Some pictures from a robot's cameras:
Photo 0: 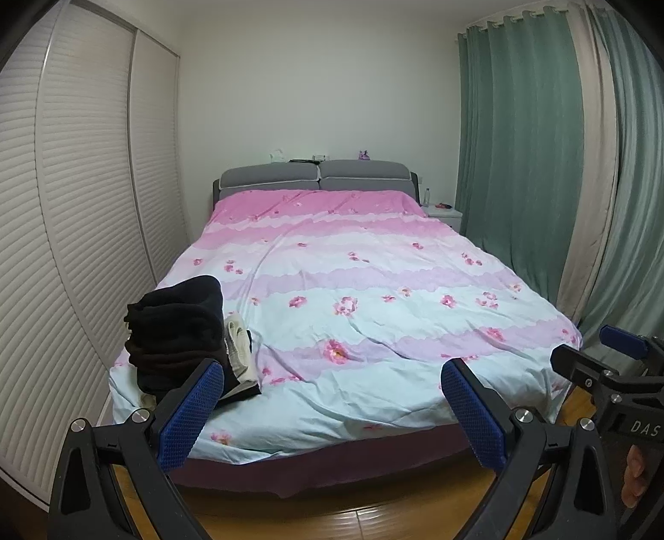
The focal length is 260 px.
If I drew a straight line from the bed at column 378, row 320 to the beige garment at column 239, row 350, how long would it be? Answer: Going straight from the bed at column 378, row 320 to the beige garment at column 239, row 350 covers 444 millimetres.
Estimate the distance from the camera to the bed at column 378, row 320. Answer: Relative to the camera, the bed at column 378, row 320 sits at a depth of 835 millimetres.
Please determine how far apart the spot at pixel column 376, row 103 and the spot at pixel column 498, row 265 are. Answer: The distance separating the spot at pixel column 376, row 103 and the spot at pixel column 498, row 265 is roughly 2033 millimetres.
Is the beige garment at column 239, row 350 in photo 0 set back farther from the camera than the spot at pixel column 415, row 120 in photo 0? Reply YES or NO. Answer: NO.
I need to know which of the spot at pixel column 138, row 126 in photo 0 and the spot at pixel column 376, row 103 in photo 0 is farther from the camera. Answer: Between the spot at pixel column 138, row 126 in photo 0 and the spot at pixel column 376, row 103 in photo 0, the object deeper in the scene is the spot at pixel column 376, row 103 in photo 0.
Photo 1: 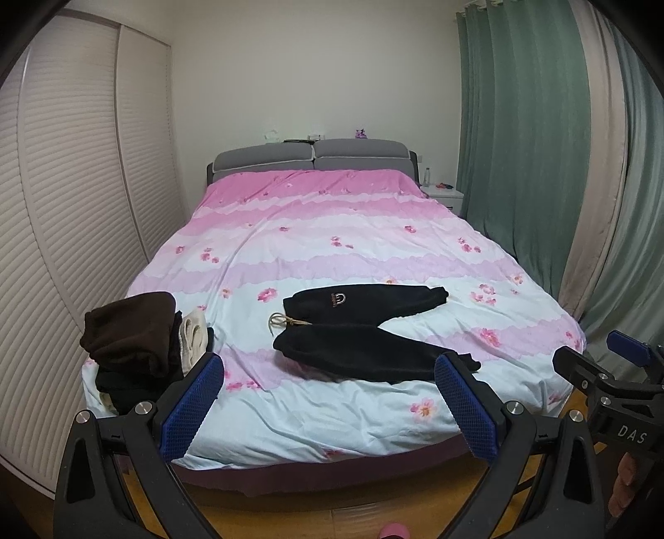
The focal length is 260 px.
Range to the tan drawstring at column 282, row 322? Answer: The tan drawstring at column 282, row 322 lies at roughly 688 millimetres from the camera.
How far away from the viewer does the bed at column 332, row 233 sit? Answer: Relative to the camera, the bed at column 332, row 233 sits at a depth of 1110 millimetres.
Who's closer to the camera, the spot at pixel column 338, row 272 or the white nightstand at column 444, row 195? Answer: For the spot at pixel column 338, row 272 versus the white nightstand at column 444, row 195, closer to the camera is the spot at pixel column 338, row 272.
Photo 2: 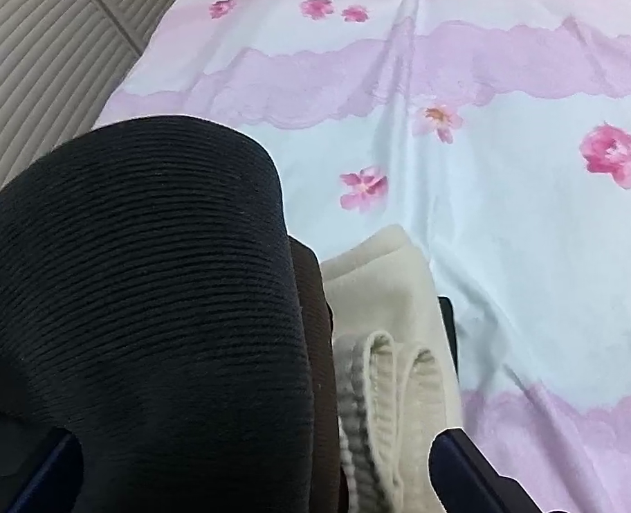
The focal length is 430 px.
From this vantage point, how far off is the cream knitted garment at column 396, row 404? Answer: The cream knitted garment at column 396, row 404 appears at a camera distance of 199 millimetres.
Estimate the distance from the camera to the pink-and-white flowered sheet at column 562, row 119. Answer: Measured from the camera, the pink-and-white flowered sheet at column 562, row 119 is 328 millimetres away.
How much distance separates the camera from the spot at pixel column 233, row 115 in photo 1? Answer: The camera sees the spot at pixel column 233, row 115 in photo 1 at a depth of 1934 millimetres.
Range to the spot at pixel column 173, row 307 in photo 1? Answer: The spot at pixel column 173, row 307 in photo 1 lies at roughly 553 millimetres from the camera.
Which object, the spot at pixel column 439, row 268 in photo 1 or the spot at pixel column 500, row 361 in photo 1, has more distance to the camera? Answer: As for the spot at pixel column 439, row 268 in photo 1 and the spot at pixel column 500, row 361 in photo 1, the farther away is the spot at pixel column 439, row 268 in photo 1.
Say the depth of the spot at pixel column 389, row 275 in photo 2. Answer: Along the camera's viewing axis, the spot at pixel column 389, row 275 in photo 2 is 240 millimetres out.
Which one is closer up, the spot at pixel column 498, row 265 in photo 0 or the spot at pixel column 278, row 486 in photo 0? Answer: Measured from the camera, the closer of the spot at pixel column 498, row 265 in photo 0 and the spot at pixel column 278, row 486 in photo 0 is the spot at pixel column 278, row 486 in photo 0.
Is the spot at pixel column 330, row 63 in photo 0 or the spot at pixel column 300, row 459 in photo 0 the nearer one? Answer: Looking at the spot at pixel column 330, row 63 in photo 0 and the spot at pixel column 300, row 459 in photo 0, what sits nearer the lens is the spot at pixel column 300, row 459 in photo 0.
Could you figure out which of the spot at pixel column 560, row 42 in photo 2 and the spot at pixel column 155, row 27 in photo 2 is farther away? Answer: From the camera's viewpoint, the farther of the spot at pixel column 560, row 42 in photo 2 and the spot at pixel column 155, row 27 in photo 2 is the spot at pixel column 155, row 27 in photo 2.
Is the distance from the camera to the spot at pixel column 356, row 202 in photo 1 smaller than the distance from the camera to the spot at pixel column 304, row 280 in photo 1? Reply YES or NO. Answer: NO.
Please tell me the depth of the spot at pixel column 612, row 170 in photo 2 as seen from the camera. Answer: The spot at pixel column 612, row 170 in photo 2 sits 286 millimetres from the camera.
